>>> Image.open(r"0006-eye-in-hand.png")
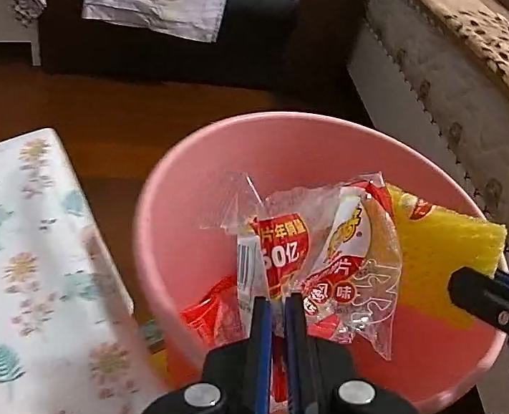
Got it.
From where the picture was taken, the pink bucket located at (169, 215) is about 0.265m away.
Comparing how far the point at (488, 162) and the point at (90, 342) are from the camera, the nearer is the point at (90, 342).
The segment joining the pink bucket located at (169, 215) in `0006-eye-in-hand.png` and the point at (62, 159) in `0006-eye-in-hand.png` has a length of 0.098m.
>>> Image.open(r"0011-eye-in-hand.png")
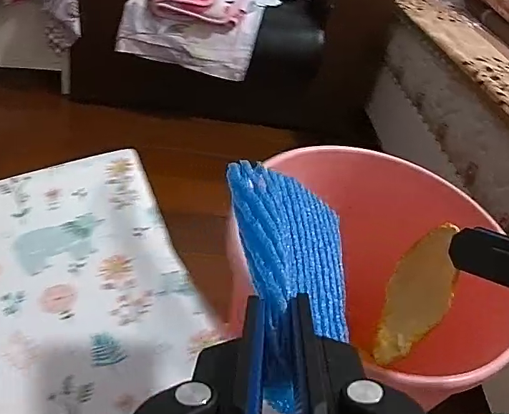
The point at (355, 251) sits 0.425m from the camera.
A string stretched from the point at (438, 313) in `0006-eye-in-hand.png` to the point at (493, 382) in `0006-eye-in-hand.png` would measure 0.529m.
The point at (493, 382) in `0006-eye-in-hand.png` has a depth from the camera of 0.584m.
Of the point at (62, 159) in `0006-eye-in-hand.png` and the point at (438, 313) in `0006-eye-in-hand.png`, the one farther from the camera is the point at (62, 159) in `0006-eye-in-hand.png`.
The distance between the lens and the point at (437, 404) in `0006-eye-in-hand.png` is 0.177m.
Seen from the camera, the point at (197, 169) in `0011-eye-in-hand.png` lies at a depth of 1.184m.
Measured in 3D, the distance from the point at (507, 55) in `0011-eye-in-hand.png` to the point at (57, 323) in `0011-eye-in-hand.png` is 1.105m.
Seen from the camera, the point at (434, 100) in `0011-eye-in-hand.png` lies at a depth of 0.958m.
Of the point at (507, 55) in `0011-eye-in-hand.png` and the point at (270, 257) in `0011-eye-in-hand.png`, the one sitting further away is the point at (507, 55) in `0011-eye-in-hand.png`.
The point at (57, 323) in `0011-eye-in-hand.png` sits 0.241m from the camera.
